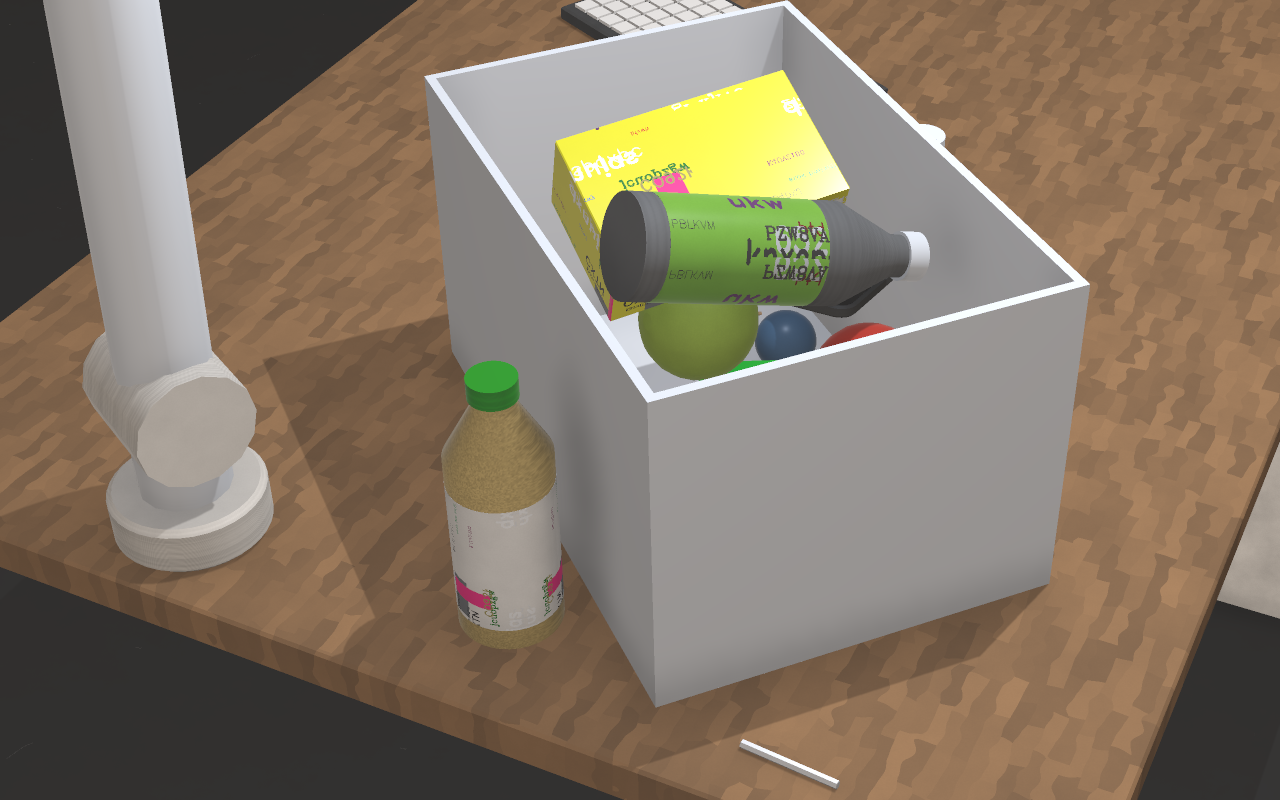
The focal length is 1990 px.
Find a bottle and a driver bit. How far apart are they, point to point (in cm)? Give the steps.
Bottle: pixel (503, 515), depth ≈ 111.5 cm
Driver bit: pixel (789, 764), depth ≈ 109.5 cm
Difference in the image plane ≈ 20.9 cm
Depth difference = 111.5 − 109.5 = 2.0 cm
Distance = √(difference in the image plane² + depth difference²) = √(20.9² + 2.0²) = 21.0 cm
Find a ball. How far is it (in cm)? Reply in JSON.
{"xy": [784, 335], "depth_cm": 135.7}
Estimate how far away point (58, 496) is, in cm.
130.1
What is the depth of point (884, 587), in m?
1.155
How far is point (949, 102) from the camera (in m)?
1.689
